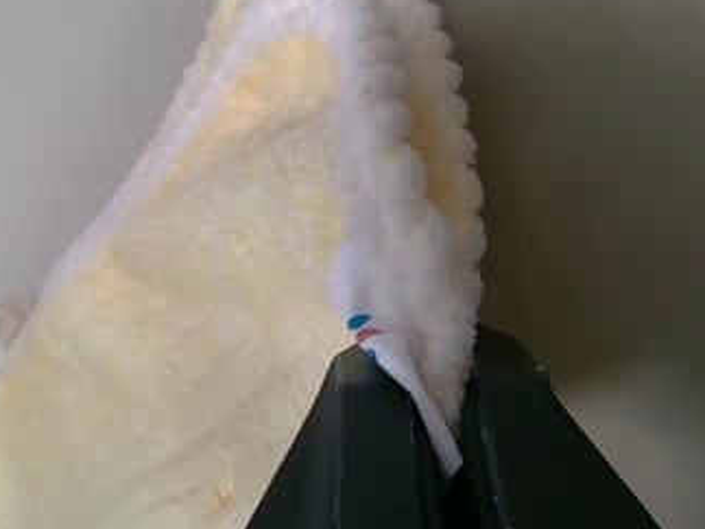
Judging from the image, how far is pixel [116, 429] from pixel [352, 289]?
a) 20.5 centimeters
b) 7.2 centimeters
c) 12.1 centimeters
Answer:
c
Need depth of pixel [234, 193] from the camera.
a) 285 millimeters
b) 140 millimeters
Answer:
b
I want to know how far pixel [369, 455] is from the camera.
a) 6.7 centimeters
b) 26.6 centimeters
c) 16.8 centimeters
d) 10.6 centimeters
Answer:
a
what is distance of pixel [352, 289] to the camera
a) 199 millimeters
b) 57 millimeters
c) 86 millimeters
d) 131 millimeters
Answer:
c
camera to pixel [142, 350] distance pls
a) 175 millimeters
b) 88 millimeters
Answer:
a
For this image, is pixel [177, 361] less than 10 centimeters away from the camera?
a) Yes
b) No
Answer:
b
